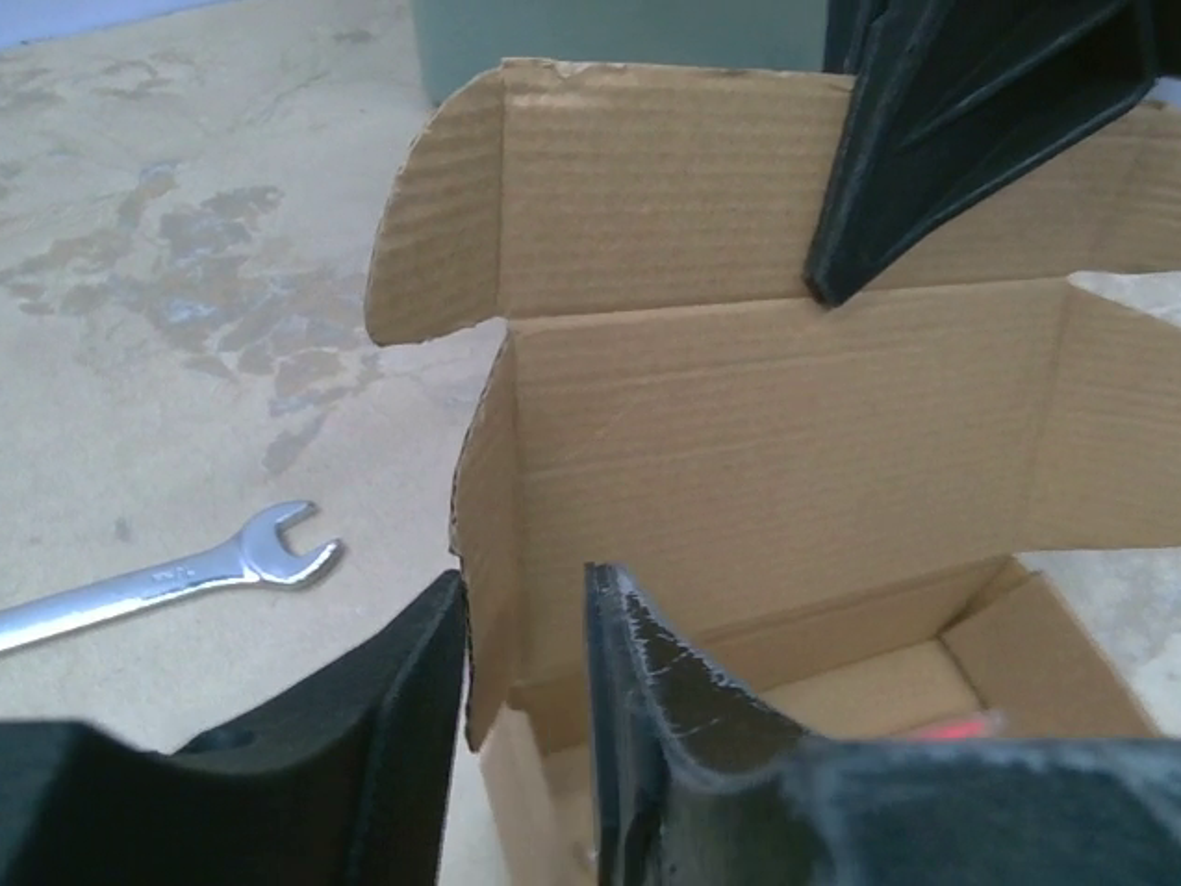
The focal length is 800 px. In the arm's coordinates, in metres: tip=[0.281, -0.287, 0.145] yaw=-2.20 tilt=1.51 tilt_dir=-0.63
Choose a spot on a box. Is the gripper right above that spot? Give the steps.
Box: at (812, 458)
Going straight down, the gripper lands at: (524, 703)
Offset right in the picture ~ 0.073 m
Offset up in the picture ~ 0.056 m
Picture right, in the arm's axes = (cos(yaw), sin(yaw)) = (cos(-2.20), sin(-2.20)) = (-0.589, -0.808)
Picture up, in the arm's axes = (-sin(yaw), cos(yaw)) = (0.808, -0.589)
Move = offset right * picture right + offset up * picture up = 0.073 * (-0.589, -0.808) + 0.056 * (0.808, -0.589) = (0.002, -0.092) m
New position = tip + move = (0.281, -0.287) + (0.002, -0.092) = (0.283, -0.379) m
Length of the move = sqrt(0.002**2 + (-0.092)**2) = 0.092 m
Lined up (within 0.02 m)? 0.092 >= 0.02, so no
